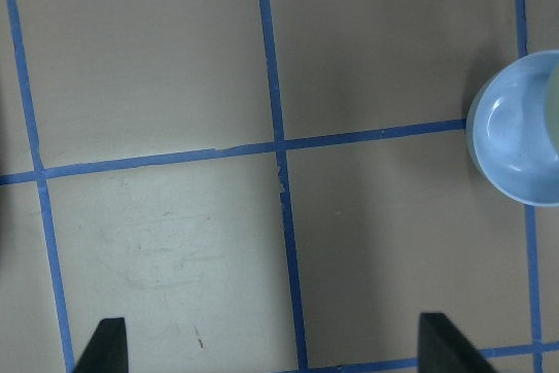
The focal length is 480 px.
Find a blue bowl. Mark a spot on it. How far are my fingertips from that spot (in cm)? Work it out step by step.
Where the fingertips would meet: pixel (269, 325), depth ≈ 16.0 cm
Blue bowl: pixel (510, 144), depth ≈ 46.7 cm
Ahead = object depth - fingertip depth = 46.7 - 16.0 = 30.7 cm
Right of the fingertips ≈ 26.0 cm
Down from the fingertips ≈ -6.7 cm
Distance = √(ahead² + right² + down²) = √(30.7² + 26.0² + (-6.7)²) = 40.8 cm
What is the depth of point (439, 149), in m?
0.477
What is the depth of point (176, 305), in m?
0.490
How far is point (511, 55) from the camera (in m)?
0.472
